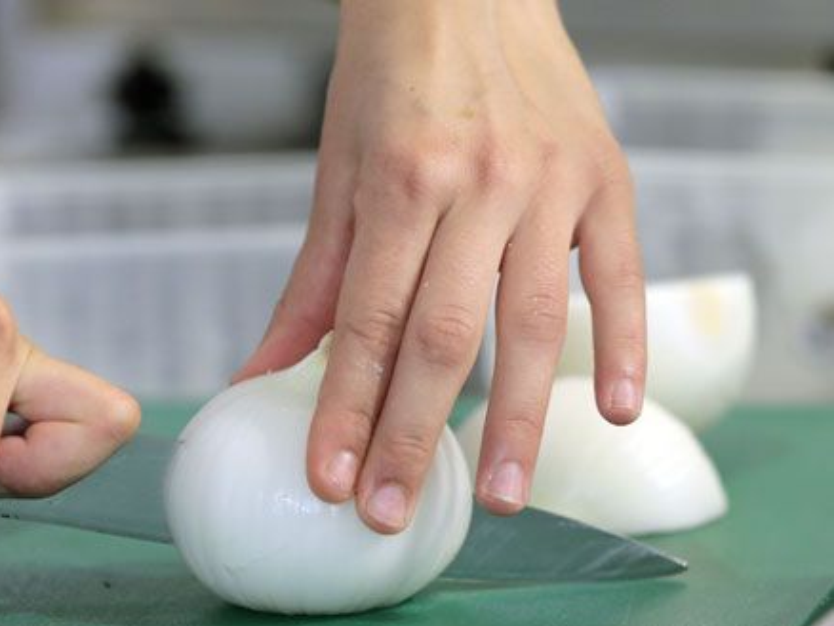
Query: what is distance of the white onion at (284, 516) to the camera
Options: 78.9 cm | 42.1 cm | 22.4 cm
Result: 78.9 cm
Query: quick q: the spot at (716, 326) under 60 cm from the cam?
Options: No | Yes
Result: No
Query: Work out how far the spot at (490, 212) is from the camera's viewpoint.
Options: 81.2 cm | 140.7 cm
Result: 81.2 cm
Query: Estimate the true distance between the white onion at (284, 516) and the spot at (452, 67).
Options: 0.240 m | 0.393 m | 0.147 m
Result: 0.147 m
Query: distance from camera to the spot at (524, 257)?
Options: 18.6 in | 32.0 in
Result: 32.0 in
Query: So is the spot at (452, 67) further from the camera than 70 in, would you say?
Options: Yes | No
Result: No
